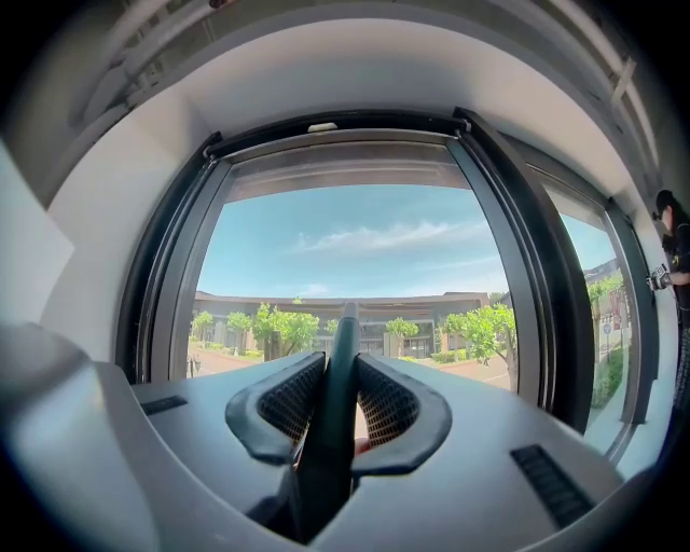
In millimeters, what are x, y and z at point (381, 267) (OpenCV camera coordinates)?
(77, -10, 311)

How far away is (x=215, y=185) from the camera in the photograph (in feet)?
1.388

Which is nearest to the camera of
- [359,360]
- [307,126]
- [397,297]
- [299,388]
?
[299,388]

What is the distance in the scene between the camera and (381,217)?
34.9cm

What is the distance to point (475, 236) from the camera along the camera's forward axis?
0.302m

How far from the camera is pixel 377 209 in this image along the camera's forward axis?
35.7 centimetres

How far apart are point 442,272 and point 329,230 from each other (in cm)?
25.2

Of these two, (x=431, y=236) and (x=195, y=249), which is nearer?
(x=431, y=236)

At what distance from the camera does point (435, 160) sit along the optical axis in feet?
1.292

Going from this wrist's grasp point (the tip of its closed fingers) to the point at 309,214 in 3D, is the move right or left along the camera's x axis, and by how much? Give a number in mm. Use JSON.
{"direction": "left", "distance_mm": 69}

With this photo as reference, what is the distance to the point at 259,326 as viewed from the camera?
304 millimetres

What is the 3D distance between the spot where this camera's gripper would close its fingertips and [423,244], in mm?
295

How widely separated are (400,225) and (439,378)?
323 millimetres

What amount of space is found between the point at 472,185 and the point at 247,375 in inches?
21.69

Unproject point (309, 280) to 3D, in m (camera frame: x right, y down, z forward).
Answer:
(-0.064, 0.016, 0.324)

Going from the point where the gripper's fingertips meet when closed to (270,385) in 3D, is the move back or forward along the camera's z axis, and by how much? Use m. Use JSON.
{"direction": "back", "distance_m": 0.050}

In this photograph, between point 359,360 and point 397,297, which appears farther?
point 397,297

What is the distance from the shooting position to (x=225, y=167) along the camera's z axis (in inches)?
17.99

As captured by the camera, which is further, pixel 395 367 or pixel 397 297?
pixel 397 297

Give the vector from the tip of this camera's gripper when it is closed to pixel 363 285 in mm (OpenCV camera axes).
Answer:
(49, -30, 199)

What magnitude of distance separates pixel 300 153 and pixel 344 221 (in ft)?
1.120

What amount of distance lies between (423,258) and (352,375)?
0.915 feet

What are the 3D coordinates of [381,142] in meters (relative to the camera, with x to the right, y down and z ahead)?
(0.129, -0.423, 0.440)

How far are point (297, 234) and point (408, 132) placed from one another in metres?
0.417

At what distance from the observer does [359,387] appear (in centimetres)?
9.4

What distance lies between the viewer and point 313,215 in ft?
1.228

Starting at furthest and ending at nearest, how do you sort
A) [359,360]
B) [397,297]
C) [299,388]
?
[397,297] > [359,360] > [299,388]
